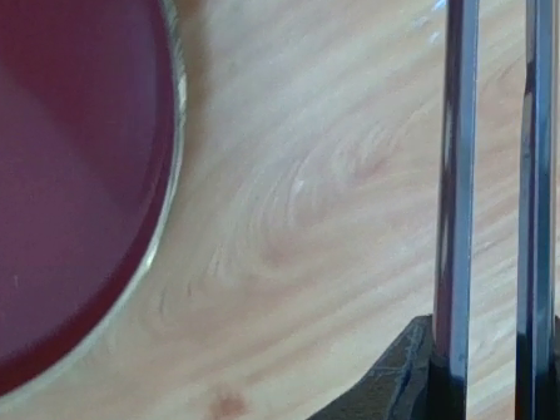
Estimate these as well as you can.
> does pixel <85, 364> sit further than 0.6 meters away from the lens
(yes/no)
No.
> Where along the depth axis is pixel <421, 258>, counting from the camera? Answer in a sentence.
Its depth is about 0.340 meters.
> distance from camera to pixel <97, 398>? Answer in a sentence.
I'd say 0.383 meters.
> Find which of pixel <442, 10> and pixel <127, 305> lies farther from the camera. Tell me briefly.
Farther: pixel <127, 305>
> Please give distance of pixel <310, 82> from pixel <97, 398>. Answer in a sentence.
The distance is about 0.170 meters.
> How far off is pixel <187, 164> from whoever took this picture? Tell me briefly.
Approximately 0.342 meters.
